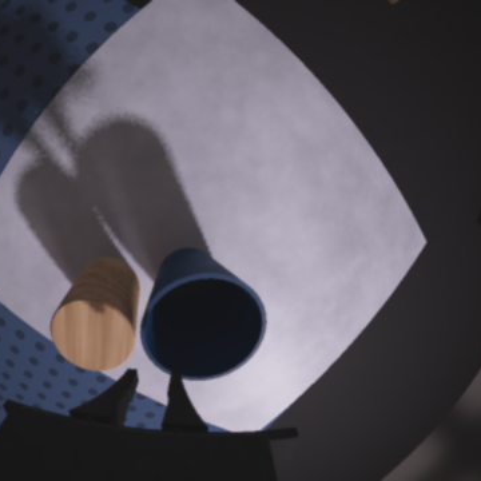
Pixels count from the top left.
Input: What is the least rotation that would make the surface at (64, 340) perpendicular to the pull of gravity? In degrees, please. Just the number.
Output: 0
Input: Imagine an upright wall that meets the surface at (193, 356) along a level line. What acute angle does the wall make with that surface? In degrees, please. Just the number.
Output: 7
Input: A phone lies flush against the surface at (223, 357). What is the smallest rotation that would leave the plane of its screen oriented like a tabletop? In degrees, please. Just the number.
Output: 83
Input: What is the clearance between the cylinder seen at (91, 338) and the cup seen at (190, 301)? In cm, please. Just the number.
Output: 0.7
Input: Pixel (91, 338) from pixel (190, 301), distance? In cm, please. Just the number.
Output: 11.0
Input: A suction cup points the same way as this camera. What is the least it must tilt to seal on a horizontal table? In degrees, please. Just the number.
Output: 22
